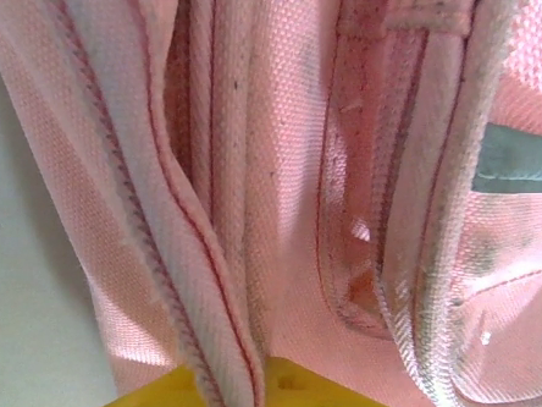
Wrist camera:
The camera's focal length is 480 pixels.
- How far forward of the tool tip is the bag located at (326, 139), along the tool axis (cm)?
- About 2.6 cm.
- Gripper needs to face the bag located at (326, 139). What's the shift across and up/down (cm)?
- 1.7 cm to the right, then 4.2 cm up.
